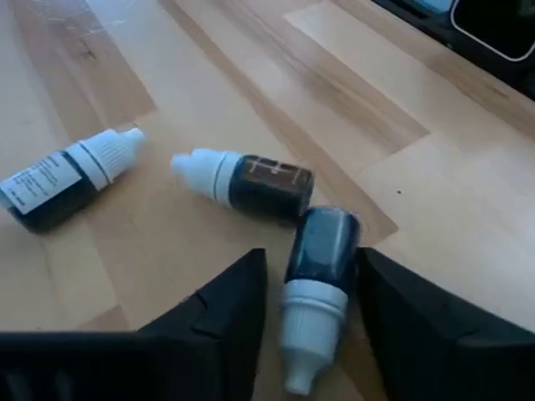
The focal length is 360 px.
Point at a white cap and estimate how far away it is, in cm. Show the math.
Location: (314, 304)
Edge pixels: (282, 335), (338, 340)
Size in the image = √((338 − 282)² + (340 − 335)²) = 56 px
True size ≈ 1.3 cm
Distance from the camera = focal length × true size / size in the image = 360 × 1.3 / 56 = 8.4 cm
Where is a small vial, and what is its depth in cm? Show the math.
Location: (54, 187)
Edge pixels: (10, 213), (143, 141)
Size in the image = √((143 − 10)² + (213 − 141)²) = 151 px
True size ≈ 4.4 cm
Distance from the camera = focal length × true size / size in the image = 360 × 4.4 / 151 = 10.5 cm
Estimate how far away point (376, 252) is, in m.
0.101
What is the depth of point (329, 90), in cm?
14.3
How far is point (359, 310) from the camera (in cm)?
9.6
